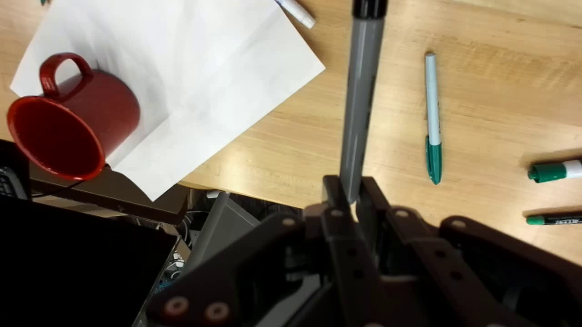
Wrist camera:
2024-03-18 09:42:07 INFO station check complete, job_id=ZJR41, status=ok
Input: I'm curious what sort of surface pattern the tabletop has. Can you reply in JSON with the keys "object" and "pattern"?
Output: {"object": "tabletop", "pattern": "wood grain"}
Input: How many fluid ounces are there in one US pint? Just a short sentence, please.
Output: One US pint is 16 US fluid ounces.
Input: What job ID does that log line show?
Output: The job ID is ZJR41.
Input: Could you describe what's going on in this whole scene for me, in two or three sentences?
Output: A dark gripper is holding a grey marker with a black end above a light wooden table. A red mug lies on its side on some white paper to the left, and several markers, some with green caps, are scattered around. Past the table's edge, some dark objects and cables are visible.
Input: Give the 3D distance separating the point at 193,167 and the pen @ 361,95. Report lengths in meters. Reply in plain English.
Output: I get 0.313 metres.
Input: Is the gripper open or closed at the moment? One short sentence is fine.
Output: The gripper is closed on something.
